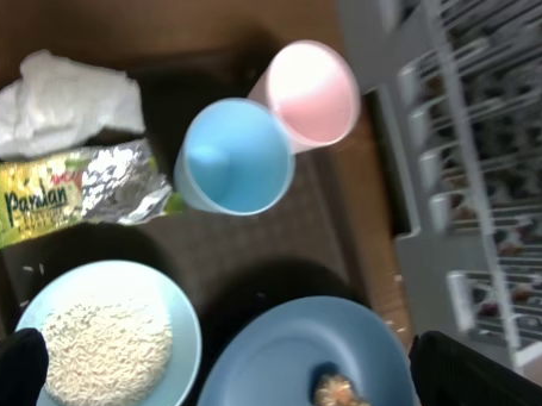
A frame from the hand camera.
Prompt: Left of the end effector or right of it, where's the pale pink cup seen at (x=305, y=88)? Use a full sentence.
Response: With respect to the fingers, the pale pink cup seen at (x=305, y=88) is located on the right.

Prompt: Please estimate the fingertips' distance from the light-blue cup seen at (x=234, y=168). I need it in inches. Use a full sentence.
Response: The light-blue cup seen at (x=234, y=168) lies roughly 9.4 inches from the fingertips.

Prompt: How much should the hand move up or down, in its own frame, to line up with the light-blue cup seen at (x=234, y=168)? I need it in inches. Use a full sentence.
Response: The up/down offset of the light-blue cup seen at (x=234, y=168) from the tool axis, in the gripper's own frame, is 1.4 inches down.

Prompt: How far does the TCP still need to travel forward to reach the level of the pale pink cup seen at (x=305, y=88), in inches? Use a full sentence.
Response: The fingertips would draw level with the pale pink cup seen at (x=305, y=88) after a forward move of 9.7 inches.

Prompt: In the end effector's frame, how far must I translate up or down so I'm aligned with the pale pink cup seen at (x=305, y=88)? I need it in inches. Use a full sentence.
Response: For the arm to point straight at the pale pink cup seen at (x=305, y=88), its up/down shift in the tool frame is 1.1 inches up.

